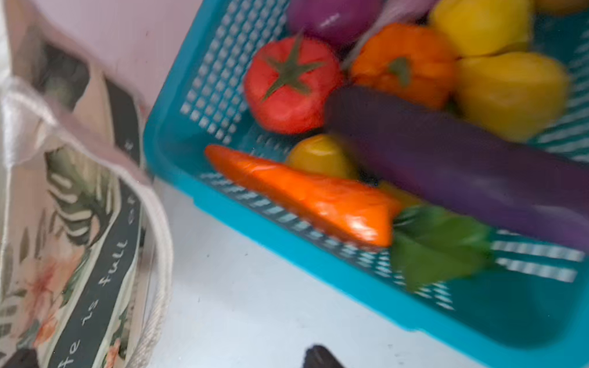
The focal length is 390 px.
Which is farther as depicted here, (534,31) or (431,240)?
(534,31)

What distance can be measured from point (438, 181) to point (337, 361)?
0.171 m

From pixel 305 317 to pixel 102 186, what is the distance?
20.2cm

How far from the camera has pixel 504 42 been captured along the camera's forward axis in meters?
0.320

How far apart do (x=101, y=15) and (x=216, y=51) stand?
238 millimetres

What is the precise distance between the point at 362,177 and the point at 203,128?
126 mm

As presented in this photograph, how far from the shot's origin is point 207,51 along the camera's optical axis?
294 mm

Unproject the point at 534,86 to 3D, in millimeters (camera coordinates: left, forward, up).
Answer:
(-140, 295, 59)

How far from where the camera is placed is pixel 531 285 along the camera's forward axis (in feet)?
0.864

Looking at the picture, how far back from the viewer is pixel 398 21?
0.345 m

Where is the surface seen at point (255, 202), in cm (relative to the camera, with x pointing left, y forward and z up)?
(2.9, 27.5, -1.2)

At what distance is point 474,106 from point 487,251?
100 mm

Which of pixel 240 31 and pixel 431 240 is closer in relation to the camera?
pixel 431 240

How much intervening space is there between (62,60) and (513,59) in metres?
0.288

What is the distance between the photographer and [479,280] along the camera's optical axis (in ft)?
0.911

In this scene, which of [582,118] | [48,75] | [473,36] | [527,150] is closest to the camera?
[48,75]

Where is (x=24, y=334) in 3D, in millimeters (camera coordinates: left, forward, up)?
(127, 164, -69)

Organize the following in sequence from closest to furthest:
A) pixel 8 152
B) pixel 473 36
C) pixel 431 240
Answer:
pixel 8 152 → pixel 431 240 → pixel 473 36

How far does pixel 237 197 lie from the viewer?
10.54 inches

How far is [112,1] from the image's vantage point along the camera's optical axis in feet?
1.416

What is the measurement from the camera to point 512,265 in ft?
0.935

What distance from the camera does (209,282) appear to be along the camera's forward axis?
35.9cm
